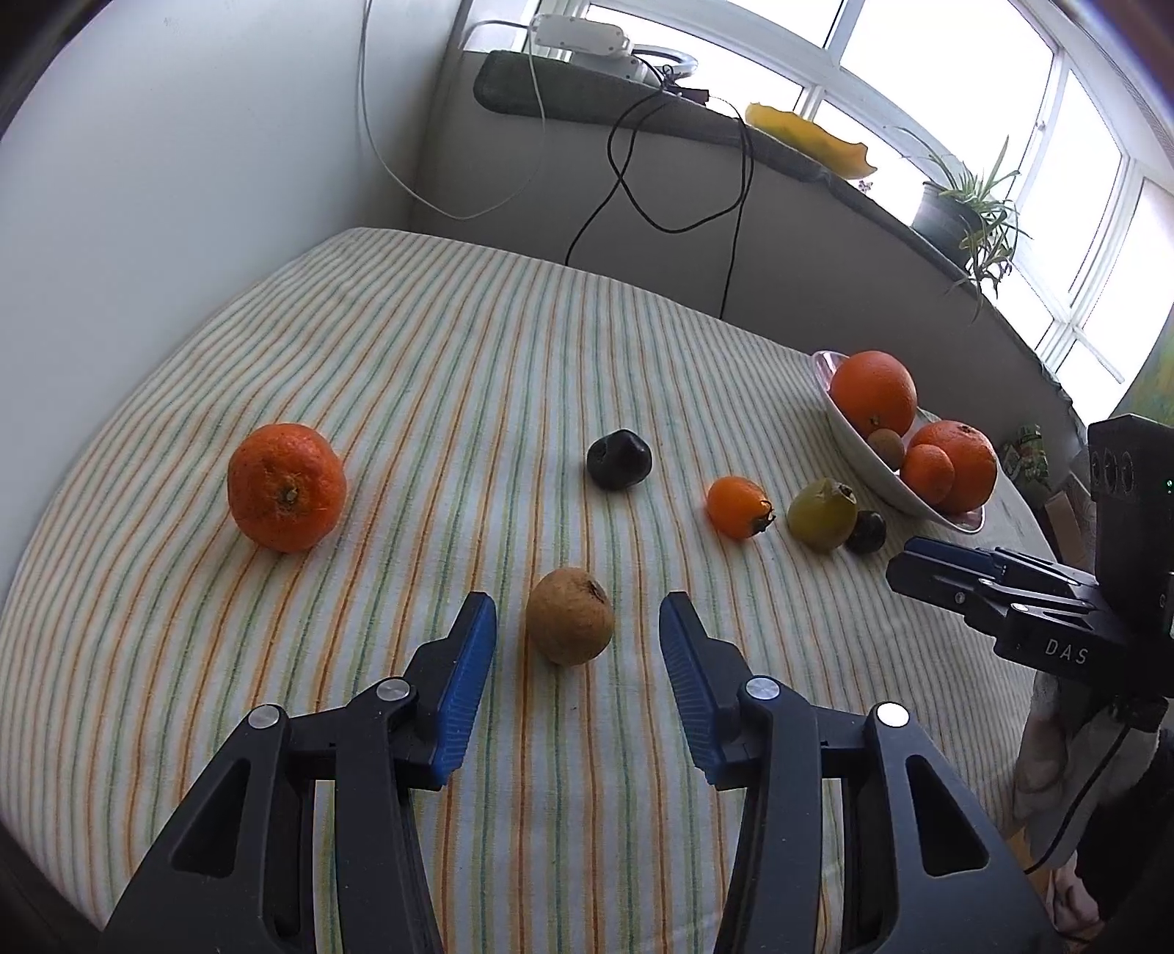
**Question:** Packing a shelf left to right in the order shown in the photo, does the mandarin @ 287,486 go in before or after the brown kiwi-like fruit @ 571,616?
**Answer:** before

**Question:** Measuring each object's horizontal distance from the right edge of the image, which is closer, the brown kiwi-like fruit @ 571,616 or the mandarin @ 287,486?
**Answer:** the brown kiwi-like fruit

